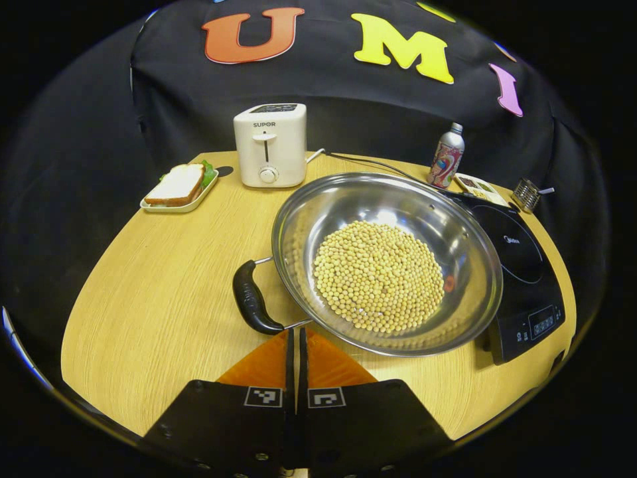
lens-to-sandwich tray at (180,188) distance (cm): 31.2
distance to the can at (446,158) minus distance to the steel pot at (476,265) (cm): 16.2
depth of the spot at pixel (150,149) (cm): 46.9
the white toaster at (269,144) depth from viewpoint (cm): 30.4
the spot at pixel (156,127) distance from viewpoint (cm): 43.7
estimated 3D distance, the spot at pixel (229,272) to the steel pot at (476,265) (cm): 31.7
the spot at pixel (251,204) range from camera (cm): 34.6
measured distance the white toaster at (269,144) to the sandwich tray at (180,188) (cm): 18.4
